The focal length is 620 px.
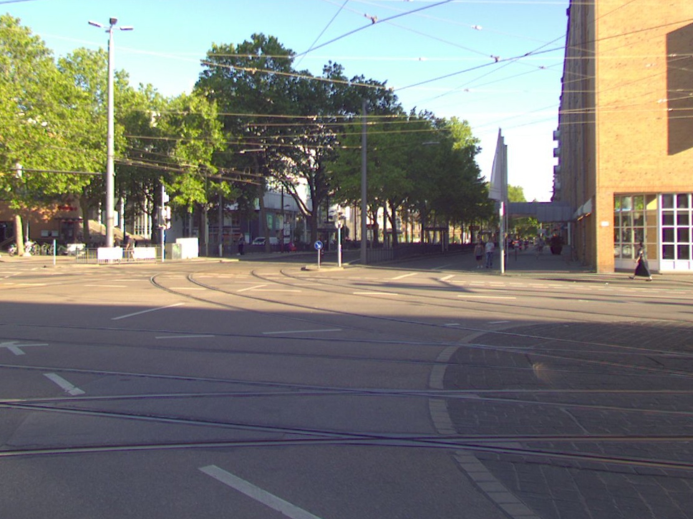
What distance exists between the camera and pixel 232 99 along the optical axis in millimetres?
51821

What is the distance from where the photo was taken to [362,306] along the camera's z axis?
49.1ft

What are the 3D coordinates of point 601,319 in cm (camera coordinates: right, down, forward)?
(506, 116, 1336)

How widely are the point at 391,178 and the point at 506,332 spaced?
99.8 ft

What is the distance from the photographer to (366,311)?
14.0 m

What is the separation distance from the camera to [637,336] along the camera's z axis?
10.9 m

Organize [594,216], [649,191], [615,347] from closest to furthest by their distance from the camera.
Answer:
[615,347] < [649,191] < [594,216]

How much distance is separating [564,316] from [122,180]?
53.1 meters

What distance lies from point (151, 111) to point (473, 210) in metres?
39.4

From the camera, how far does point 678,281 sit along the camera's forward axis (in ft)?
98.3

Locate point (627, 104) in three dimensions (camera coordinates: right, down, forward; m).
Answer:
(13.45, -7.36, 31.64)

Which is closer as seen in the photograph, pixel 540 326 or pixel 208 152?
pixel 540 326

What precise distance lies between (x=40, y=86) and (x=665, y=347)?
181 ft

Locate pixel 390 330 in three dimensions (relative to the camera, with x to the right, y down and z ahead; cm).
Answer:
(73, 120, 1117)

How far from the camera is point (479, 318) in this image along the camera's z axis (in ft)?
43.3

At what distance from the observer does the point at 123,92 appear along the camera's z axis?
58047 millimetres

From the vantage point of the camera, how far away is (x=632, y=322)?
1317 centimetres

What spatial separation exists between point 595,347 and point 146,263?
3117 centimetres

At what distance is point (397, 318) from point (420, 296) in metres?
5.72

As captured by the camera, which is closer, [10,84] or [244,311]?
[244,311]

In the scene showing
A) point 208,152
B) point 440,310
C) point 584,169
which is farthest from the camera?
point 208,152

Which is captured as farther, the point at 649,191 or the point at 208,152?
the point at 208,152

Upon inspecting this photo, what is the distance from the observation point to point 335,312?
45.0 ft
